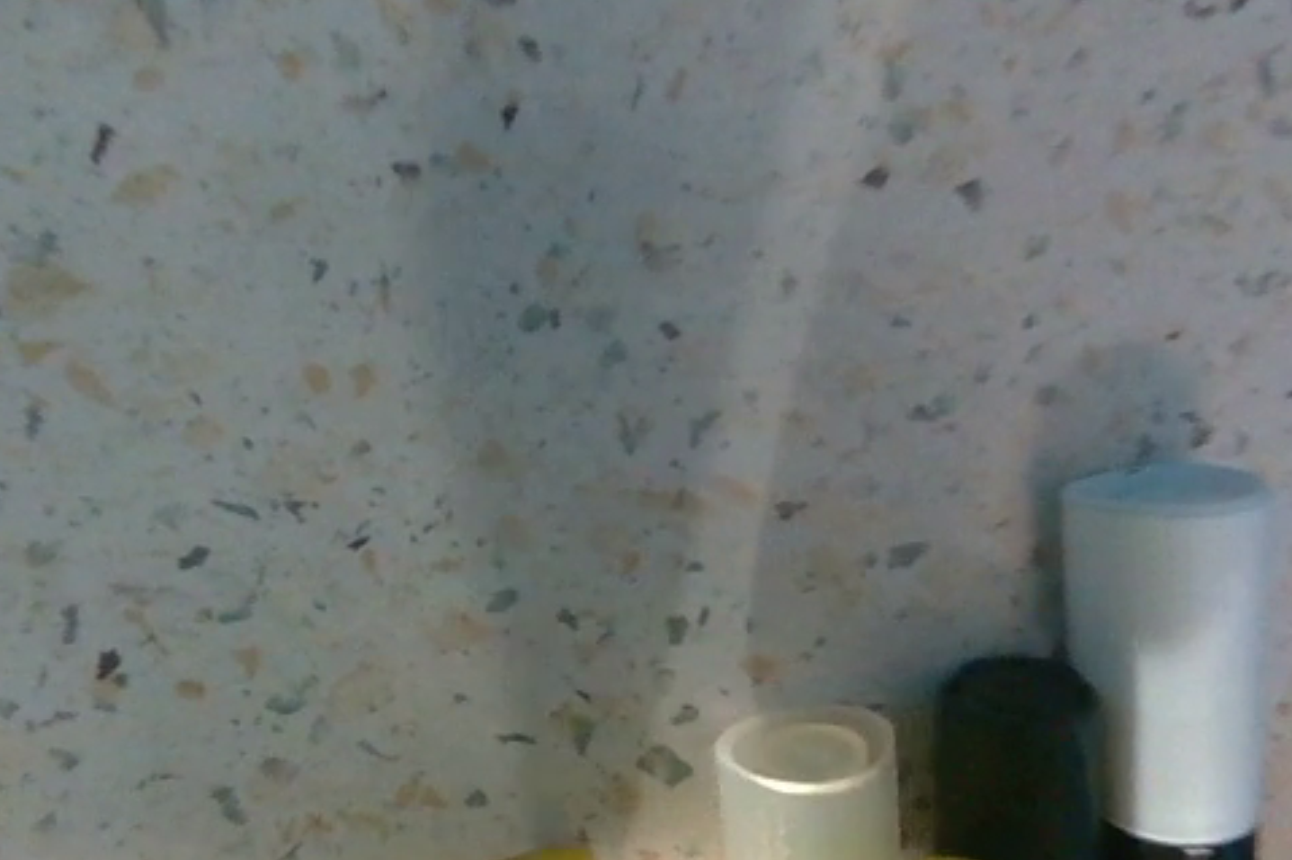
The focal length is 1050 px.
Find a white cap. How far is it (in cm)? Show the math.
Location: (1171, 554)
Edge pixels: (1167, 462), (1167, 842)
Apparent span = 842 - 462 = 380 px
Real span ≈ 3.3 cm
Distance = focal length × real span / apparent span = 1050 × 3.3 / 380 = 9.1 cm
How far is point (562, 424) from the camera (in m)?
0.08
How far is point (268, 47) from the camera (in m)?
0.07
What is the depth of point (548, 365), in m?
0.08
